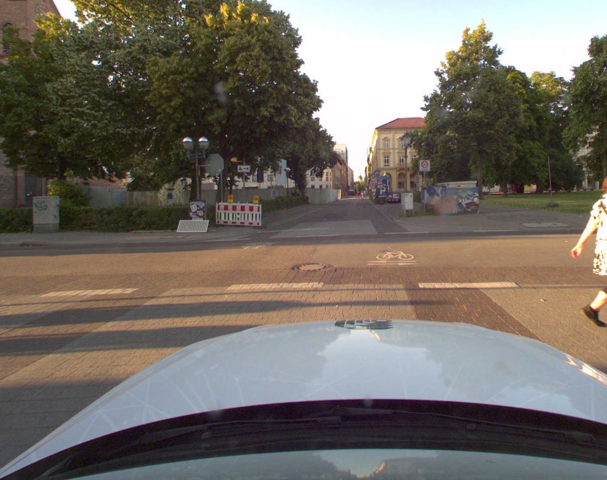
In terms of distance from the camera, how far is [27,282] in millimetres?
7390

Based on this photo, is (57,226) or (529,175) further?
(529,175)

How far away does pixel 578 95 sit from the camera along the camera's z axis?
16.3 m

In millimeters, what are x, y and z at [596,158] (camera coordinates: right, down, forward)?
(17468, -4589, 17906)

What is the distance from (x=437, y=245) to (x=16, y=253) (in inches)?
446

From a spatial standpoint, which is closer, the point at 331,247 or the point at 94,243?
the point at 331,247

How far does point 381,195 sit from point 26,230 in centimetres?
3153

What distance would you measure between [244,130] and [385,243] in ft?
37.5

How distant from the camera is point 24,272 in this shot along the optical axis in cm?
837

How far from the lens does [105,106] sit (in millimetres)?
16740

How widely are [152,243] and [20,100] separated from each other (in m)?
30.0

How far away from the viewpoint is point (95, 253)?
402 inches

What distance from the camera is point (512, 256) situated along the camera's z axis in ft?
21.6

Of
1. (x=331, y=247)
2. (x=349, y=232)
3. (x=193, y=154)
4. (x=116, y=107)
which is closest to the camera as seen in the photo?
(x=331, y=247)

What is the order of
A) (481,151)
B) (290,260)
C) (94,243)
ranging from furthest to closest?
1. (481,151)
2. (94,243)
3. (290,260)

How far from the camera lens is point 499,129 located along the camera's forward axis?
24892 mm

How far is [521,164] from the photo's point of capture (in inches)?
1264

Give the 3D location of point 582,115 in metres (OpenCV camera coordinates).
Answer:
(14.89, -6.41, 15.83)

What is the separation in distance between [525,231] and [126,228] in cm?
1499

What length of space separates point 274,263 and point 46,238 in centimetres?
1081

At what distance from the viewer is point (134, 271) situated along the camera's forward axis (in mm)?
7639

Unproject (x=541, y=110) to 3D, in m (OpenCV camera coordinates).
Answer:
(25.05, -13.15, 31.87)
